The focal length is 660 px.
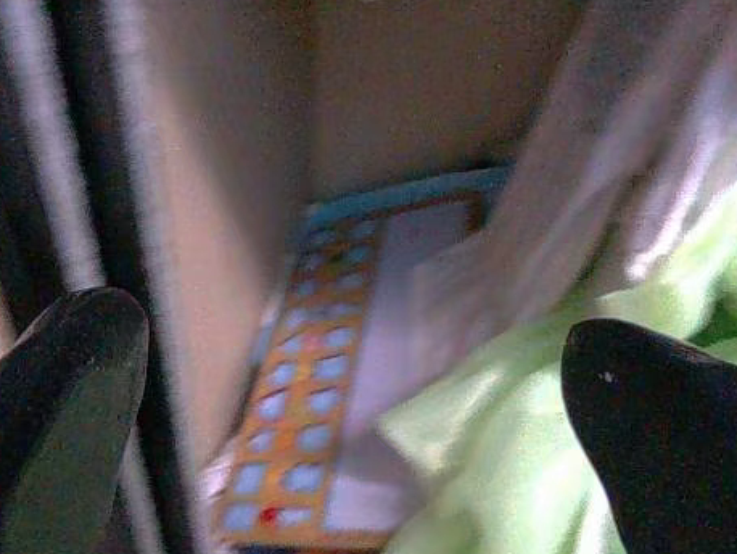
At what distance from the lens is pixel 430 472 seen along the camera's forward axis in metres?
0.378

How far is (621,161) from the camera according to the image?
1.064 ft

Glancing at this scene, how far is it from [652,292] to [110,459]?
0.274 m

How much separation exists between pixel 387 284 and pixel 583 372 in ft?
1.784

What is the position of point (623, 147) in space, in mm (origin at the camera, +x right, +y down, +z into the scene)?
(120, -61, 323)

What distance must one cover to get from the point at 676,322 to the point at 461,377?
0.415 ft

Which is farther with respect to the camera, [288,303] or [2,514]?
[288,303]

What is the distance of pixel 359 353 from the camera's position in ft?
1.921

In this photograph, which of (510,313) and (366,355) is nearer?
(510,313)

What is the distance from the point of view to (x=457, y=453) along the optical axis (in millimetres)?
367

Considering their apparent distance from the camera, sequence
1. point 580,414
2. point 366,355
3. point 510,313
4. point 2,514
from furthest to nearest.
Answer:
point 366,355 → point 510,313 → point 580,414 → point 2,514

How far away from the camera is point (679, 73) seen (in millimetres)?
298

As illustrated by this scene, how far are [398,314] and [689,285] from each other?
324 millimetres

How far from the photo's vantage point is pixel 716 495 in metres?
0.071

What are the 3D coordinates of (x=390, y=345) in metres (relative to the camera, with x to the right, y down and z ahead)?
(0.018, 0.060, 0.580)

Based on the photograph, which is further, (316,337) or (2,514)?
(316,337)

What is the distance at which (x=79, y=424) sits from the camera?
72mm

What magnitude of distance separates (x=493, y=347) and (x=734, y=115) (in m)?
0.173

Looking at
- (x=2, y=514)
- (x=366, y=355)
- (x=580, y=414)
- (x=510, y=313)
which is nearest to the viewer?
(x=2, y=514)

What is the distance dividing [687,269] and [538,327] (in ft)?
0.295

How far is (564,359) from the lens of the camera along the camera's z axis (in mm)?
107

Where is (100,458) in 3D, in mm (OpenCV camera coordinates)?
(-34, 23, 80)

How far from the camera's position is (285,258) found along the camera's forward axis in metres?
0.702
